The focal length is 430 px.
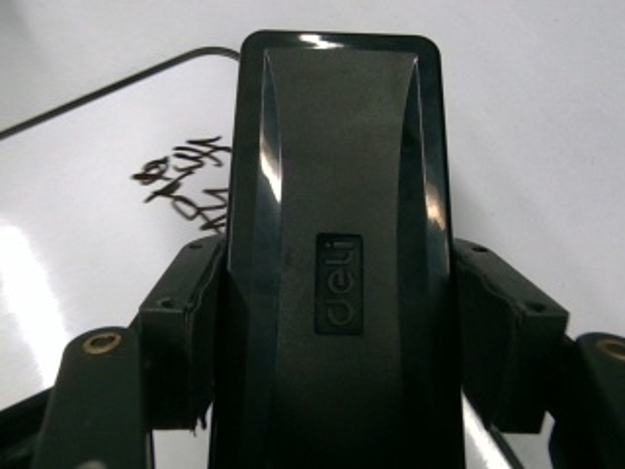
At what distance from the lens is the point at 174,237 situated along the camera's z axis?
0.144 metres

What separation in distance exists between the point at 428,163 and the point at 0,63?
0.173 metres

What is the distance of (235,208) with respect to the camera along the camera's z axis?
0.079 meters

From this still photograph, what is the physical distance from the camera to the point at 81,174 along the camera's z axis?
147mm

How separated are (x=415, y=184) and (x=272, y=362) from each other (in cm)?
4.2

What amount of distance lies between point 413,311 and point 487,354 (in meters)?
0.013

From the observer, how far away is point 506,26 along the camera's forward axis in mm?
195

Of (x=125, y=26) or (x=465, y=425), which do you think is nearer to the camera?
(x=465, y=425)

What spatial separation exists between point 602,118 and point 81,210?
21.2 centimetres

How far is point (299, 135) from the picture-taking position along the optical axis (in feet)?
0.266

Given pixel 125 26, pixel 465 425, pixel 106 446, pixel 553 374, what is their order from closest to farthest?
pixel 106 446 → pixel 553 374 → pixel 465 425 → pixel 125 26

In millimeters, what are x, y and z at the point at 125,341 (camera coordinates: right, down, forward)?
(-27, 15, 59)

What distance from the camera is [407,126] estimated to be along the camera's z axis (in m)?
0.083

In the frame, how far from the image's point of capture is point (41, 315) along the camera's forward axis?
0.432 ft

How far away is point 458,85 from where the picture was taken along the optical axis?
18.2 cm

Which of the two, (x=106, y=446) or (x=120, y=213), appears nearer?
(x=106, y=446)

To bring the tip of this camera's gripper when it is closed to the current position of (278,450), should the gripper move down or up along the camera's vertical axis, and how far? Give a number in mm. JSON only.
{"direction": "down", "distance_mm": 30}

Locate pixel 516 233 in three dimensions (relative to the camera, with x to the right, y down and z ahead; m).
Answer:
(0.077, 0.000, 0.164)

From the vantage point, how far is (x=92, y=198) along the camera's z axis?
145 millimetres

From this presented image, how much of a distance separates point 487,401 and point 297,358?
1.26 inches

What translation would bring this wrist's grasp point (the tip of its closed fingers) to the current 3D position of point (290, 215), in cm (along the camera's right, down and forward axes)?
(-0.7, -1.0, -3.5)

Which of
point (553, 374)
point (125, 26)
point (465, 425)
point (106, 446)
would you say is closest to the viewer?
point (106, 446)

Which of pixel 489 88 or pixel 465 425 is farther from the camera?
pixel 489 88

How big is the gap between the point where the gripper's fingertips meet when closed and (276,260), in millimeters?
37

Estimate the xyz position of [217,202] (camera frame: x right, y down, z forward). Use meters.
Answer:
(-0.034, -0.011, 0.150)

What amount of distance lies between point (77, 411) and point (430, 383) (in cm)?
5.5

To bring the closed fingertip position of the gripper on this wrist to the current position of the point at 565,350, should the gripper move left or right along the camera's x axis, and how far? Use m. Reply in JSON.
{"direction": "right", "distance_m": 0.036}
